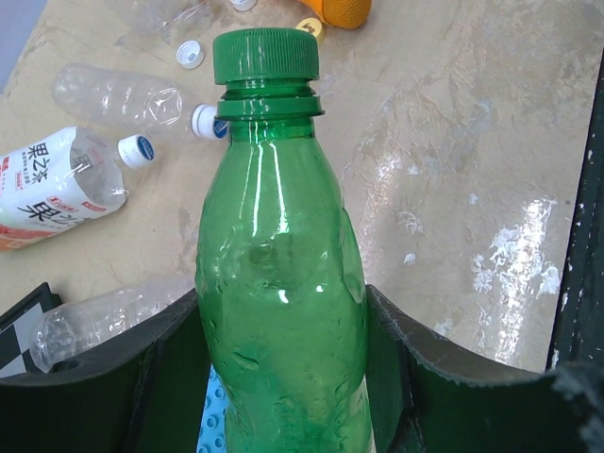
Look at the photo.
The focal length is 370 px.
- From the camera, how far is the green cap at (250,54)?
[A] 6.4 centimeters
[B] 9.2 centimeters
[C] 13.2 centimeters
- B
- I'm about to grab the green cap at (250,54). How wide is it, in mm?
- 12 millimeters
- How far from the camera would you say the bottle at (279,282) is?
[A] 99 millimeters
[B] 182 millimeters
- A
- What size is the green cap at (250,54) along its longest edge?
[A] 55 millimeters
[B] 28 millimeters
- B
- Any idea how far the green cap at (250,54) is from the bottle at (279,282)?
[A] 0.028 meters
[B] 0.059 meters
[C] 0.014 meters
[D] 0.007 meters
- B
